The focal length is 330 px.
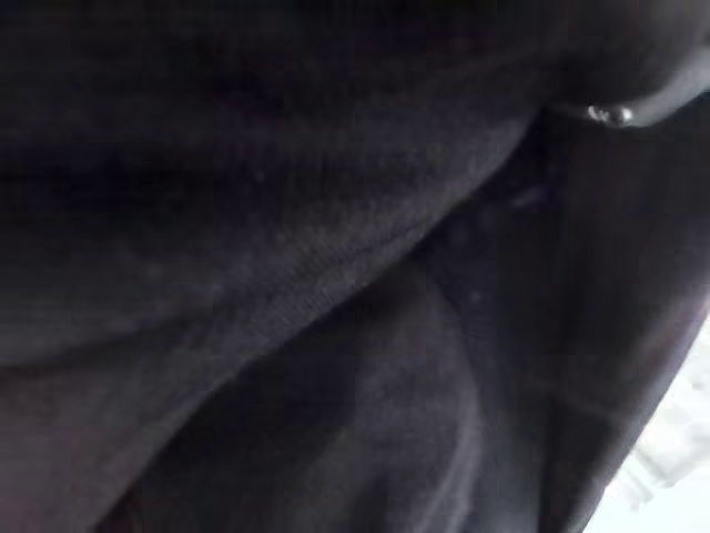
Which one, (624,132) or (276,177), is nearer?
(276,177)

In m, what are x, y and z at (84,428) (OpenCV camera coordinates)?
(-0.033, 0.018, 0.040)

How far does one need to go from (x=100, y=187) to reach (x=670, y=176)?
3.64 inches

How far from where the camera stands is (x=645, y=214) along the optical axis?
66mm

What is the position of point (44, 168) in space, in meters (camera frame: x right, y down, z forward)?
(-0.035, -0.012, 0.036)

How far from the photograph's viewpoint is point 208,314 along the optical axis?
44 mm

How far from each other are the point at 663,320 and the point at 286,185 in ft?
0.246

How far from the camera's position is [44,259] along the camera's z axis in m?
0.036

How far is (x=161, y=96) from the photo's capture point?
0.127 ft

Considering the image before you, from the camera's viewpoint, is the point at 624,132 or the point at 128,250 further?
the point at 624,132

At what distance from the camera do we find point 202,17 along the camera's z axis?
39mm

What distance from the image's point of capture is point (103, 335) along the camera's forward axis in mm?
40

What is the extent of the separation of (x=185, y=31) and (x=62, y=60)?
13mm

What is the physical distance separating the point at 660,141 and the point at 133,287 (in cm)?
9.1

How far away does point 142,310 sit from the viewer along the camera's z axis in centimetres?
4.1

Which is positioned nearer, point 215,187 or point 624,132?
point 215,187

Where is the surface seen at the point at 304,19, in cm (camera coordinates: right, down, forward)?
(-0.7, -3.2, 4.2)

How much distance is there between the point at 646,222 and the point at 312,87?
0.224 feet

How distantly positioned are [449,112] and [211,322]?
45mm

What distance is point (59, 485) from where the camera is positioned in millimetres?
37

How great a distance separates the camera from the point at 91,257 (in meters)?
0.038
